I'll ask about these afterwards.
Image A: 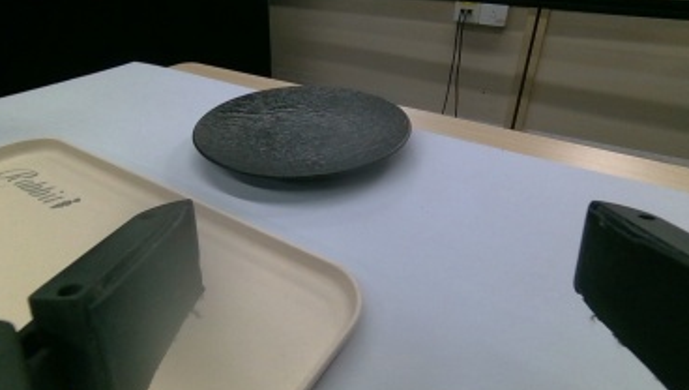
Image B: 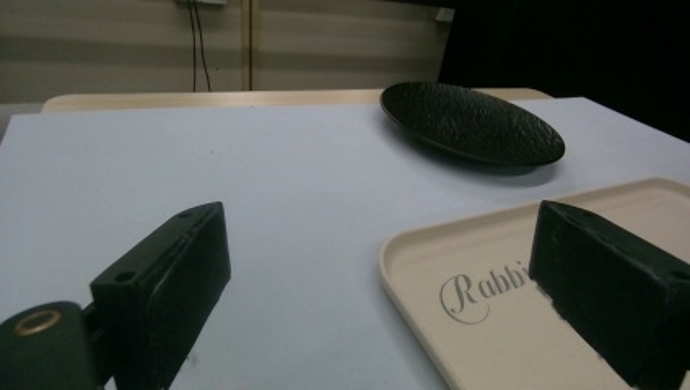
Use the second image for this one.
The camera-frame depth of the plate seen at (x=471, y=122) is 0.423 m.
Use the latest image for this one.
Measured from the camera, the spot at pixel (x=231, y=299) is 0.183 m away.
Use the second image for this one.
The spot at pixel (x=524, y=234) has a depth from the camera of 0.264 m.
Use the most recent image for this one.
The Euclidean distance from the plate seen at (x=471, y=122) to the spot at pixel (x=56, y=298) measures 0.411 m.
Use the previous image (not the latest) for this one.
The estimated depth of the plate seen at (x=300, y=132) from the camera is 0.418 m.
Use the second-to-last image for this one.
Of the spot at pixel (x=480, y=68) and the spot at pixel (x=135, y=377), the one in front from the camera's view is the spot at pixel (x=135, y=377).
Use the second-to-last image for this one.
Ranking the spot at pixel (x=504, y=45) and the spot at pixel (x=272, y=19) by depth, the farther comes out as the spot at pixel (x=272, y=19).
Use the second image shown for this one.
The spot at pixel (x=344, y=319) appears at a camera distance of 0.184 m.
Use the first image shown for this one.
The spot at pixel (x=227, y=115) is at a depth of 0.423 m.
